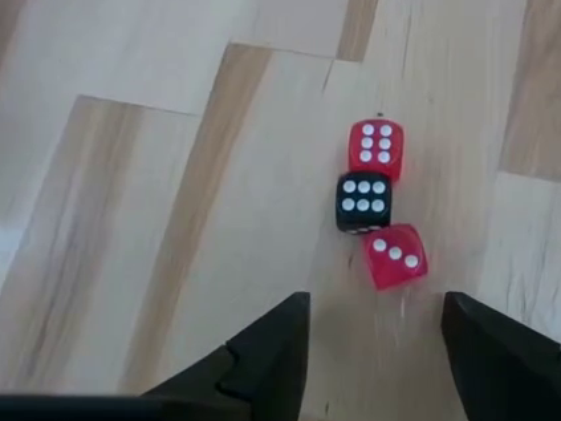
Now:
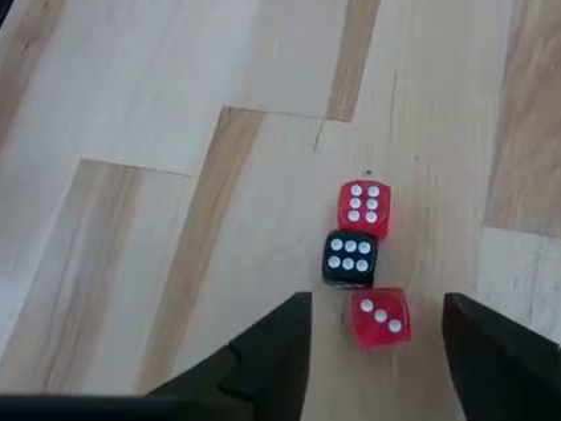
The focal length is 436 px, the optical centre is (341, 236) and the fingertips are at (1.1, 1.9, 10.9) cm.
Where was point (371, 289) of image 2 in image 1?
[386, 228]
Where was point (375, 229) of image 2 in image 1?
[389, 169]
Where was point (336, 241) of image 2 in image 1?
[348, 183]
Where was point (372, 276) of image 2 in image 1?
[388, 217]
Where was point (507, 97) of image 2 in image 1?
[528, 35]
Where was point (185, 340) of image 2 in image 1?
[187, 285]
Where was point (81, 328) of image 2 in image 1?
[80, 270]
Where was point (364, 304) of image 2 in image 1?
[376, 244]
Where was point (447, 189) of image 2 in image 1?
[462, 131]
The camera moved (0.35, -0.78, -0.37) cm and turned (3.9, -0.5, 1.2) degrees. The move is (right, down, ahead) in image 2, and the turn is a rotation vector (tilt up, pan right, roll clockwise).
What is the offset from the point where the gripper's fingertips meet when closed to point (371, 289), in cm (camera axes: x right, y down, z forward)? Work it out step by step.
In image 1: (386, 228)
Lens distortion: small
Corrected for the turn = (386, 228) rotated by (-3.9, 0.5, -1.2) degrees = (390, 257)
Disparity in y = 257 - 289 = -32 px
Pixels from centre = 257 - 236 = 21 px
Depth = (focal length × move down - pixels from centre × move ahead) / disparity = (436 × (-0.78) - 21 × (-0.37)) / (-32) = (-340.08 - (-7.77)) / (-32) = -332.31 / (-32) = 10.4 cm
Right of the camera = (x - centre x) × depth / focal length = (371 - 341) × 10.4 / 436 = 0.7 cm
Down from the camera = (y - centre y) × depth / focal length = (289 - 236) × 10.4 / 436 = 1.3 cm
From the fingertips = (right, down, depth) - fingertips = (0.7, 1.3, 10.4) - (1.1, 1.9, 10.9) = (-0.4, -0.6, -0.5) cm
Between the fingers? yes
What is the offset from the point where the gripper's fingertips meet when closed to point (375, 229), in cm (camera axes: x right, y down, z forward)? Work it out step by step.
In image 1: (389, 169)
Lens distortion: small
Corrected for the turn = (389, 169) rotated by (-3.9, 0.5, -1.2) degrees = (391, 198)
Disparity in y = 198 - 229 = -31 px
Pixels from centre = 198 - 236 = -38 px
Depth = (focal length × move down - pixels from centre × move ahead) / disparity = (436 × (-0.78) - (-38) × (-0.37)) / (-31) = (-340.08 - 14.06) / (-31) = -354.14 / (-31) = 11.4 cm
Right of the camera = (x - centre x) × depth / focal length = (375 - 341) × 11.4 / 436 = 0.9 cm
Down from the camera = (y - centre y) × depth / focal length = (229 - 236) × 11.4 / 436 = -0.2 cm
From the fingertips = (right, down, depth) - fingertips = (0.9, -0.2, 11.4) - (1.1, 1.9, 10.9) = (-0.2, -2.1, 0.5) cm
Between the fingers? maybe
